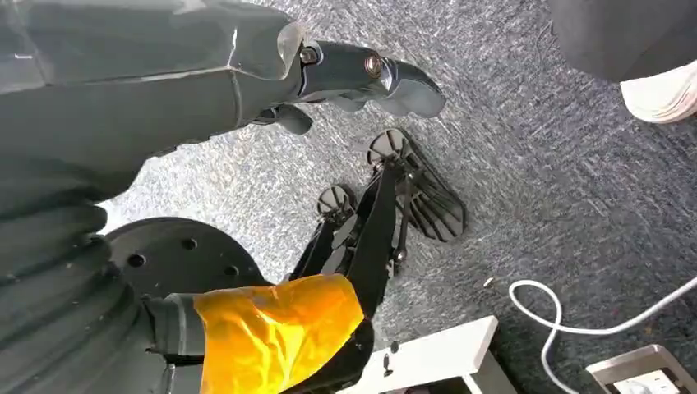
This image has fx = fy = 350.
Prompt: What depth would a depth sensor at the camera report for point (533, 225)? Roughly is fine.
Response: 0.59 m

Prompt: Camera distance of point (383, 251)? Roughly is fine.
Response: 0.45 m

Prompt: how far is it point (416, 280) to point (208, 194)
Roughly is fine.
Response: 0.70 m

Prompt: Work out how far point (629, 238) is from the camera's viewpoint. Roughly is fine.
Response: 0.52 m

Prompt: What's the depth to point (416, 280)? Roughly is fine.
Response: 0.74 m

Prompt: Ranking point (500, 338) and point (208, 194) by distance from the camera, which comes out farther?
Response: point (208, 194)

